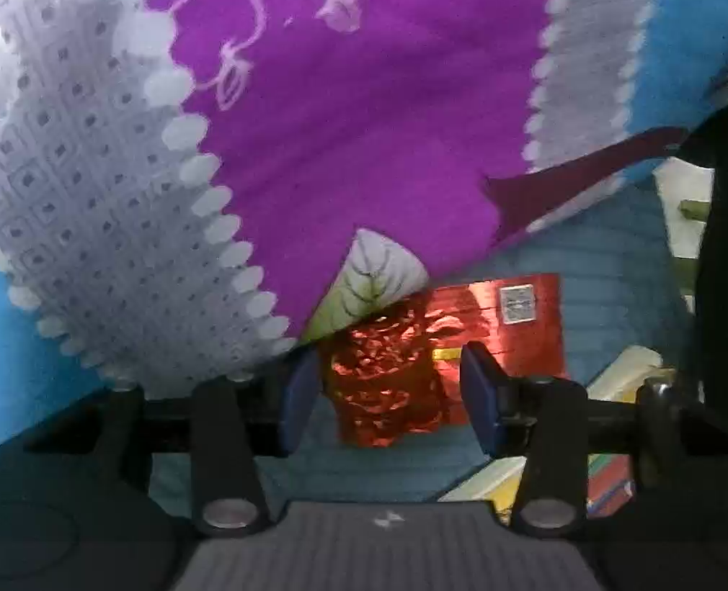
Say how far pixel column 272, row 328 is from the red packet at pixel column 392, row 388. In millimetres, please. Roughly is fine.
About 75 millimetres.
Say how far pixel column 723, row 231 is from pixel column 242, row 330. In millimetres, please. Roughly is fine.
About 231 millimetres.
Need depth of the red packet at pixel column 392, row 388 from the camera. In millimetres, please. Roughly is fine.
About 199 millimetres.
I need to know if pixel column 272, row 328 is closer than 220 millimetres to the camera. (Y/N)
Y.
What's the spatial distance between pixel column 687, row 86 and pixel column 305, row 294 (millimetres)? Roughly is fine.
About 141 millimetres.
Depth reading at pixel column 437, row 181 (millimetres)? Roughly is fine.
About 134 millimetres.
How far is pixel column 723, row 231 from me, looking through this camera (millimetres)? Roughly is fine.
About 225 millimetres.
